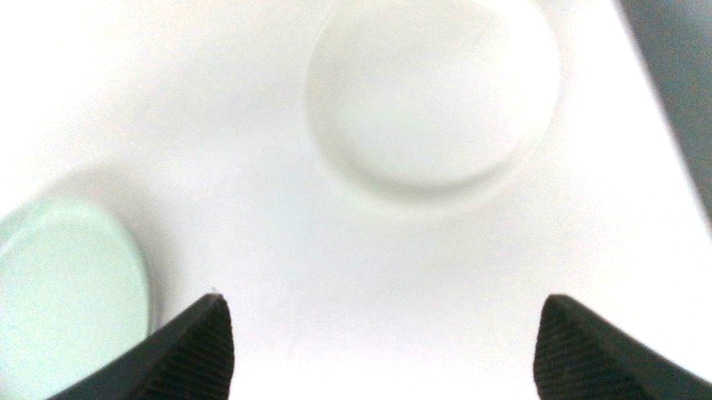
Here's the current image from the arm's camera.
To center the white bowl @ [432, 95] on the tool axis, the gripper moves 0.051 meters right and 0.011 meters up.
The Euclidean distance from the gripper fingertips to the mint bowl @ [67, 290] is 0.408 meters.
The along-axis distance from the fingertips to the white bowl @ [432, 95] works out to 0.294 meters.
